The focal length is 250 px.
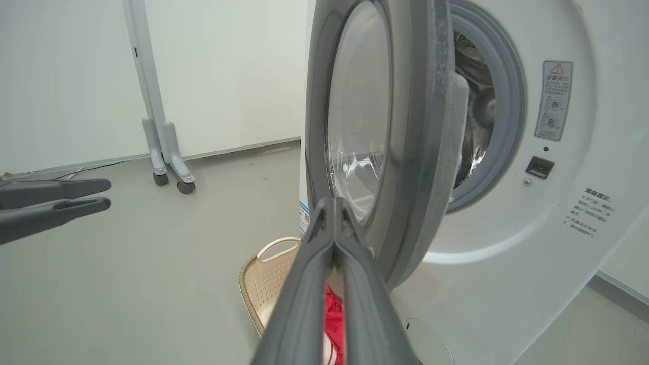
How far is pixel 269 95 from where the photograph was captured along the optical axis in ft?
3.92

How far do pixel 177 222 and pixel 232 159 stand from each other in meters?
0.62

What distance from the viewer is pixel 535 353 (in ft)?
1.67

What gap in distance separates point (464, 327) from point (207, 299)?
543mm

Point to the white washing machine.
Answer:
[557, 228]

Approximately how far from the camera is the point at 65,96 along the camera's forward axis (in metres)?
0.81

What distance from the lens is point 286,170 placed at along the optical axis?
1274mm

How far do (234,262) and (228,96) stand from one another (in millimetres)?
772

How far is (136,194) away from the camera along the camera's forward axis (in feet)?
3.31

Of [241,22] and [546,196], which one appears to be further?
[241,22]

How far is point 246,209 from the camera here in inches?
37.17

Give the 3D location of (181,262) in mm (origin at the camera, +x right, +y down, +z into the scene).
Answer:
(-394, 171, 690)

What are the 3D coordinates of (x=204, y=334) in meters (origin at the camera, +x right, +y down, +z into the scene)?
(-0.249, 0.279, 0.517)

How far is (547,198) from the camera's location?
0.25 metres

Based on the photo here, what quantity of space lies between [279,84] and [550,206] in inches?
46.77

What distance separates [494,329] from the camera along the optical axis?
0.34 meters

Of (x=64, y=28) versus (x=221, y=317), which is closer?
(x=221, y=317)

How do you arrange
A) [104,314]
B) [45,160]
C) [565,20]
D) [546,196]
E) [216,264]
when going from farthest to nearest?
[45,160] > [216,264] > [104,314] > [546,196] > [565,20]
